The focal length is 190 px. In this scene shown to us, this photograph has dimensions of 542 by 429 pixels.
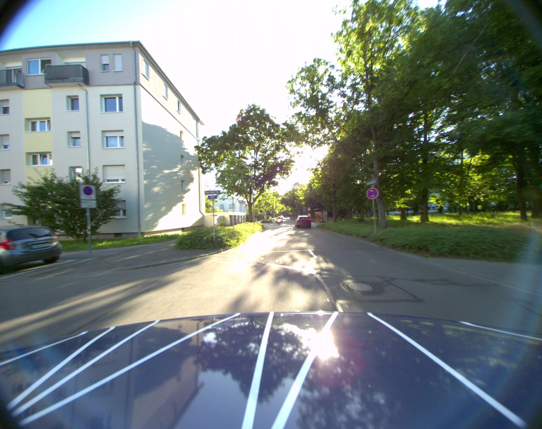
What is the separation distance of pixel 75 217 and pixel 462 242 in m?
19.1

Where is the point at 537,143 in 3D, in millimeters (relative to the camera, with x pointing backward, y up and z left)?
(-7444, 2862, -10399)

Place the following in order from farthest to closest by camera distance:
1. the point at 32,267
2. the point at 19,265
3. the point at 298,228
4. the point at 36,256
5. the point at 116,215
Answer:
1. the point at 298,228
2. the point at 116,215
3. the point at 32,267
4. the point at 36,256
5. the point at 19,265

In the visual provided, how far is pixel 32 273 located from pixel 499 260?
1498 cm

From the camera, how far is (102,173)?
48.7 ft

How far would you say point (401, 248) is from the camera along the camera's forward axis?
7.62 meters

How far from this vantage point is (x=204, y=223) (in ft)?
88.2

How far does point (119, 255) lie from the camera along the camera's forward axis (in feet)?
30.0

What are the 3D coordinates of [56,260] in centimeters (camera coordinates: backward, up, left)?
(-728, -167, 826)

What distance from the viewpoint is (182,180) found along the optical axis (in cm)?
2080

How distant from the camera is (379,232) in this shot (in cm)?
1139

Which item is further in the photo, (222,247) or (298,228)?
(298,228)

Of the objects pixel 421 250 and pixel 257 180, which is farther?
pixel 257 180

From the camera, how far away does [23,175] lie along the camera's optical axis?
15.0 metres

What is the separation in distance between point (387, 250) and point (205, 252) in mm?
8436

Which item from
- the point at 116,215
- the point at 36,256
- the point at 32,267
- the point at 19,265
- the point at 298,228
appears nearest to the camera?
the point at 19,265

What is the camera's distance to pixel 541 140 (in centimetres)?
743

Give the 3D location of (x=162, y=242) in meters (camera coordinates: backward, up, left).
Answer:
(-13.09, -1.76, 7.54)

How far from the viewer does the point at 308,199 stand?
40.8 meters

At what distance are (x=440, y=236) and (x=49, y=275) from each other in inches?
532

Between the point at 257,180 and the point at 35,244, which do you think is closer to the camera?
the point at 35,244

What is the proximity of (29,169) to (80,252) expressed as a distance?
1189 cm

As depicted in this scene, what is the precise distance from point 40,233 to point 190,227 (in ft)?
51.9
